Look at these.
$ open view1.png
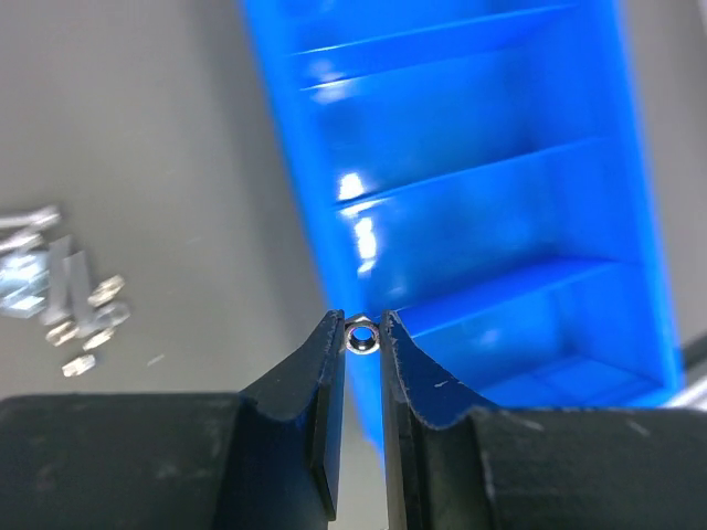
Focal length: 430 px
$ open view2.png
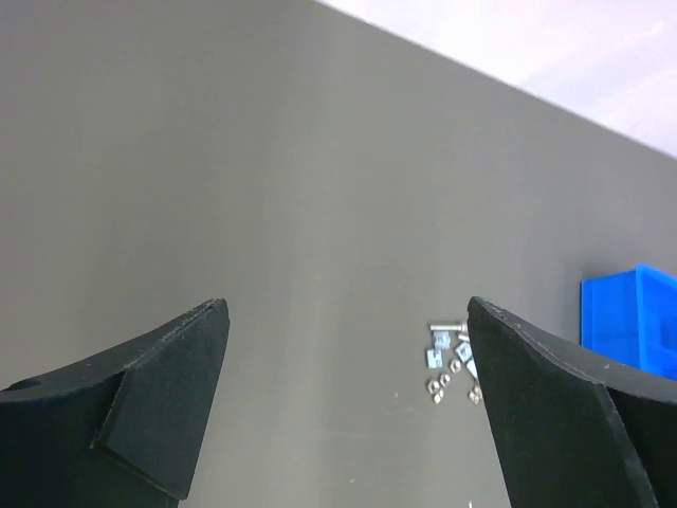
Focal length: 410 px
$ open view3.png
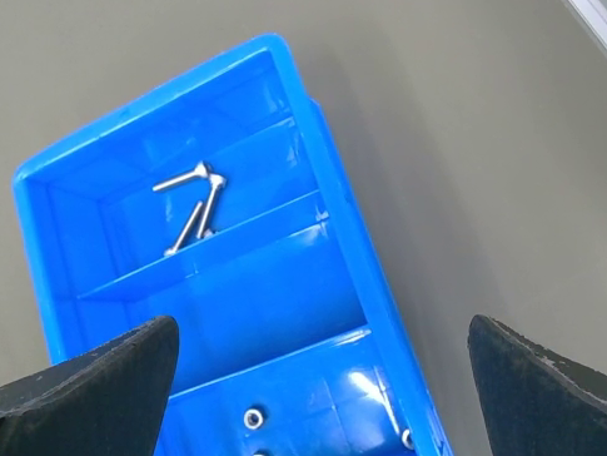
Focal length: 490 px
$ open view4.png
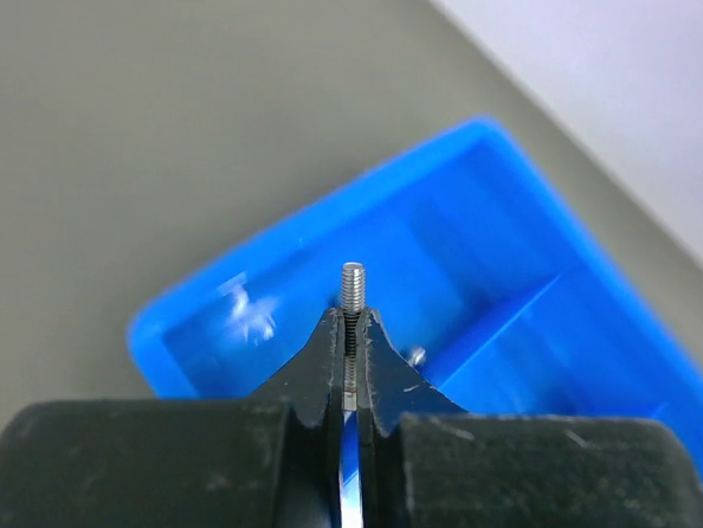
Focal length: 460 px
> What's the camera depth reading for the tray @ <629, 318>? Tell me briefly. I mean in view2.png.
Around 0.501 m.
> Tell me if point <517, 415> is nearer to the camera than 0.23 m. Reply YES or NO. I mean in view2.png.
YES
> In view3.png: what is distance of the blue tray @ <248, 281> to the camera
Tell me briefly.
Around 0.349 m.
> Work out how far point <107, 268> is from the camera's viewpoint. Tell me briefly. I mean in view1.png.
Depth: 0.263 m.
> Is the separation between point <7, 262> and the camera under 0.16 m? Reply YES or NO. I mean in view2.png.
NO
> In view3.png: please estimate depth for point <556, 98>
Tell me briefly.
Roughly 0.309 m.
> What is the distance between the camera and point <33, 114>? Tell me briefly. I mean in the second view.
It's 0.372 m away.
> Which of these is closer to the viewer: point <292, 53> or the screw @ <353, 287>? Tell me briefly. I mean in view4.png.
Pretty sure it's the screw @ <353, 287>.
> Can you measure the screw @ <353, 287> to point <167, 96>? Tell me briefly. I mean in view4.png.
Best guess: 0.209 m.
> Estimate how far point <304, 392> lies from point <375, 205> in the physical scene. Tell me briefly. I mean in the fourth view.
Just about 0.126 m.
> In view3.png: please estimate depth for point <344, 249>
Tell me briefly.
Estimated at 0.249 m.
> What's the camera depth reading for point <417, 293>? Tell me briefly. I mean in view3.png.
About 0.315 m from the camera.
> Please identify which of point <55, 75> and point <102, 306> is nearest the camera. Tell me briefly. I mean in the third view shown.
Point <102, 306> is closest.
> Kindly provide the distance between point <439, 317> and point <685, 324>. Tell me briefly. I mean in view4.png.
~0.217 m
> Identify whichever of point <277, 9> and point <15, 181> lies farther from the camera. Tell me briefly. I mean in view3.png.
Point <277, 9> lies farther out.
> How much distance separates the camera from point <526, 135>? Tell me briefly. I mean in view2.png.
That's 0.629 m.
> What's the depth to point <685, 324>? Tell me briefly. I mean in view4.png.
I'd say 0.352 m.
